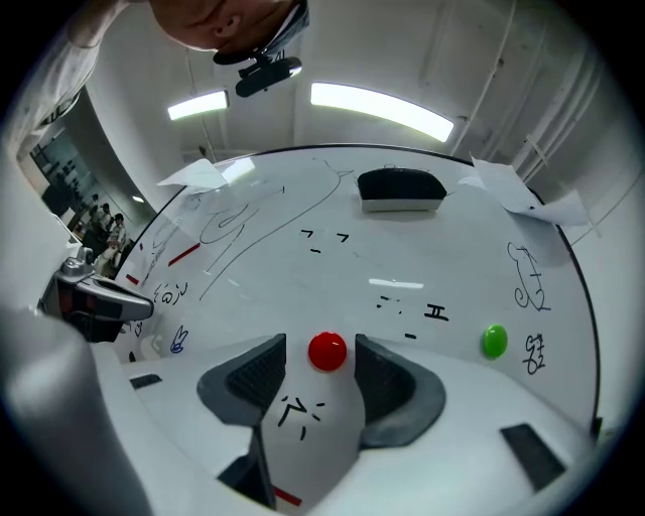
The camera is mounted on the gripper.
If I'm looking through this camera, how far away is the red magnet at pixel (328, 352)? (in centimeters) Just the number.
11.0

Pixel (247, 208) further away than pixel (383, 243)? Return a boolean.
true

camera to pixel (288, 208) distance pls
(in centimeters) Just the number.
22.4

What is the range offset of pixel (224, 185) behind pixel (252, 299)? (in centimeters) Just the number.
18.6

Please verify whether the lens is less than 10 cm from pixel (439, 222). Return a boolean.
false

Give the 3D distance separating pixel (434, 341) and the red magnet at pixel (328, 352). (in centimeters) Just the number.
9.0

What's the distance to pixel (434, 341) from the camera position? (in centimeters) Just the number.
10.1

